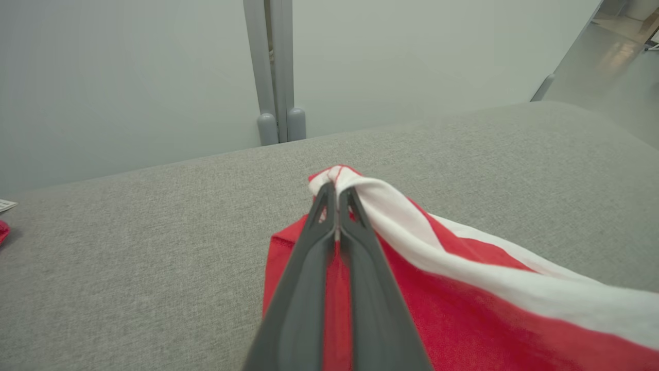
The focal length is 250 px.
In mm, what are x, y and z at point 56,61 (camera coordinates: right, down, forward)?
(-398, -171, 342)

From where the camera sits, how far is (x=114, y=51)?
0.364 meters

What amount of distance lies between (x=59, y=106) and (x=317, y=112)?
45.6 centimetres

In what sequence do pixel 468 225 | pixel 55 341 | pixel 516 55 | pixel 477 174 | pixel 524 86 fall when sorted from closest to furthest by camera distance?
pixel 55 341
pixel 468 225
pixel 477 174
pixel 516 55
pixel 524 86

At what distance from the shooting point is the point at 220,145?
1.797 feet

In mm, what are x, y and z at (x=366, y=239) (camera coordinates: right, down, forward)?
(11, 19, 77)

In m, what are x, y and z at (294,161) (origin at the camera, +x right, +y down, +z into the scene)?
(-0.037, -0.018, 0.265)

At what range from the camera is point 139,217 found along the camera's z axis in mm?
202

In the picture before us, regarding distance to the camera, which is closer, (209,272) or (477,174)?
(209,272)

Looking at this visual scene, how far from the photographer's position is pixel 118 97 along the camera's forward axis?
408 millimetres

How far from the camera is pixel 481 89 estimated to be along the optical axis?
76.7 centimetres

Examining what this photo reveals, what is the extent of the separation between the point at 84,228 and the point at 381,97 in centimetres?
59.7

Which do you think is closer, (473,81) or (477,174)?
(477,174)

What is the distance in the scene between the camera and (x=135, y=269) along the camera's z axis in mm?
170

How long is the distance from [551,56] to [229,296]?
43.97 inches

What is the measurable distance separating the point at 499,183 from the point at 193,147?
54.1 centimetres

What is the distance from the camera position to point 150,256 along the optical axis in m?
0.177

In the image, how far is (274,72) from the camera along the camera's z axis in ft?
1.630

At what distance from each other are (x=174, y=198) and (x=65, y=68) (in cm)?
34.1

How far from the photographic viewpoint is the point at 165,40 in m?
0.382

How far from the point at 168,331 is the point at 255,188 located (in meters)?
0.122

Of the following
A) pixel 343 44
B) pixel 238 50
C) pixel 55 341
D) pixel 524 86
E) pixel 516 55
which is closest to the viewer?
pixel 55 341

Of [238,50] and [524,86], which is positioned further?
[524,86]
